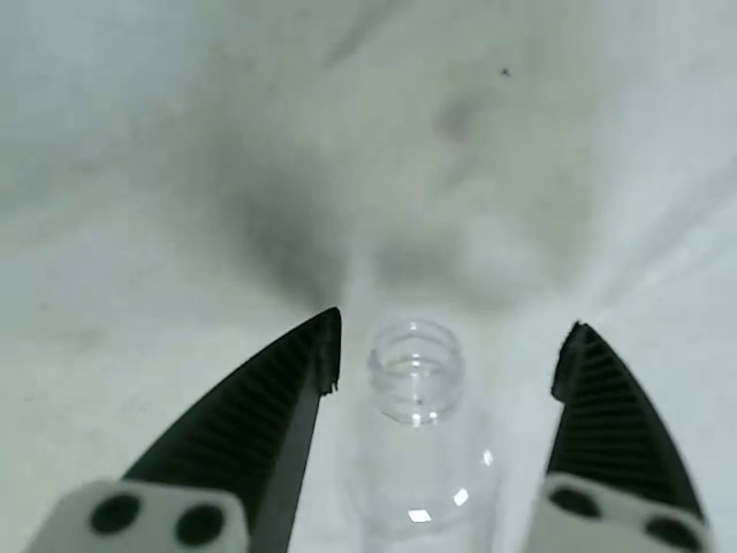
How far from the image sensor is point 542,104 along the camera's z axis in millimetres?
114

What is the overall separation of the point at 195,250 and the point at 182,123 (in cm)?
3.0

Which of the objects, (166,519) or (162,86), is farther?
(162,86)

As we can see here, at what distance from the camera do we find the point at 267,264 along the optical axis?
130 millimetres

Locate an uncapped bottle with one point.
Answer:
[413, 375]

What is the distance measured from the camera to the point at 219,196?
0.121m

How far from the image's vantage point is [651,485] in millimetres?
81

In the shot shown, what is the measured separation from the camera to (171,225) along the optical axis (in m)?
0.123

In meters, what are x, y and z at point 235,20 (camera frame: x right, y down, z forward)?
(-0.028, -0.049, 0.100)

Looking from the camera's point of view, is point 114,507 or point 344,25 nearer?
point 114,507

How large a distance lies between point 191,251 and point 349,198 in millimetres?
41

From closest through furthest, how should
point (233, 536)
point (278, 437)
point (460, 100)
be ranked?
point (233, 536) → point (278, 437) → point (460, 100)

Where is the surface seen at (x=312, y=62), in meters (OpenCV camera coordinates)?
(-0.014, -0.044, 0.108)

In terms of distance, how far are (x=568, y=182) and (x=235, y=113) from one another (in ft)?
0.253

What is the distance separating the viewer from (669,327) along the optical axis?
146 millimetres

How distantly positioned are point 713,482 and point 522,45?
170mm

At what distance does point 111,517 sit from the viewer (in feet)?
0.238

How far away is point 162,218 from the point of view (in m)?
0.122
